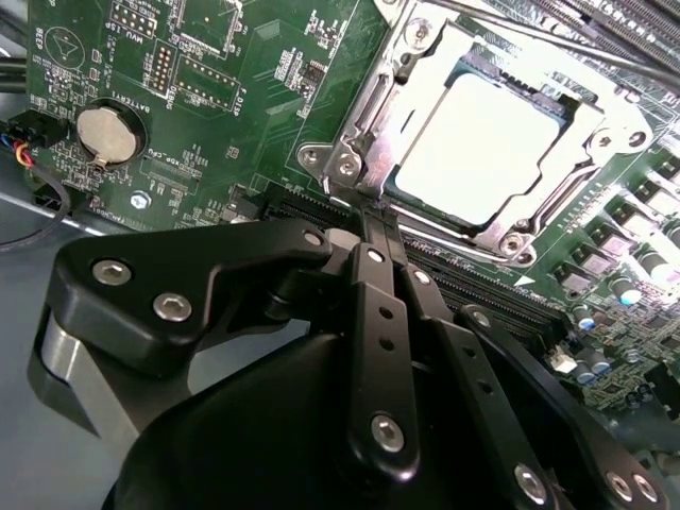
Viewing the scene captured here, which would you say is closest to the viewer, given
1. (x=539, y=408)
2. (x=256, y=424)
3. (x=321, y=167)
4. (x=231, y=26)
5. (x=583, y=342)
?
(x=256, y=424)

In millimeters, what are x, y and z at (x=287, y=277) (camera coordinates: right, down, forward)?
(-13, 6, 106)

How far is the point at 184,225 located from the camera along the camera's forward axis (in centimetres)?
17.4

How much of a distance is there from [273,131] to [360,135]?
0.100 ft

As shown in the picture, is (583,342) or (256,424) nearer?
(256,424)

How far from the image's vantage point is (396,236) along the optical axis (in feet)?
0.460

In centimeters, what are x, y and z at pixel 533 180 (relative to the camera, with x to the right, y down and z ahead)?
(6.7, -2.5, 14.3)

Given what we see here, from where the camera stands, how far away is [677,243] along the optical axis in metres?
0.157

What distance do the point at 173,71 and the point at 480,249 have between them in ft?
0.417

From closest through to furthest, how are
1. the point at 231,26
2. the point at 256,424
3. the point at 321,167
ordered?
the point at 256,424
the point at 231,26
the point at 321,167

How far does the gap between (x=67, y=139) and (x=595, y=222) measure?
0.651 ft

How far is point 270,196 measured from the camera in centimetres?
15.0

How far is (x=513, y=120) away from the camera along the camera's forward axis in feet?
0.424

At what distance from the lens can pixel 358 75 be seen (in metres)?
0.132

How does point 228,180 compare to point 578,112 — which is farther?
point 228,180

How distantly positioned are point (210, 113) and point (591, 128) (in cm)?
12.4

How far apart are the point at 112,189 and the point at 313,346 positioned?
0.401 ft

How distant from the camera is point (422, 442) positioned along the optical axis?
0.074 m

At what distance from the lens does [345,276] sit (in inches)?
4.36

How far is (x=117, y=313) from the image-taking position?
66 millimetres

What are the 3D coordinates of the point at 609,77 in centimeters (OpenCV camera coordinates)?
(8.2, -5.4, 12.7)

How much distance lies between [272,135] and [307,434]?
0.351 feet

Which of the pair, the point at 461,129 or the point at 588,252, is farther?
the point at 588,252
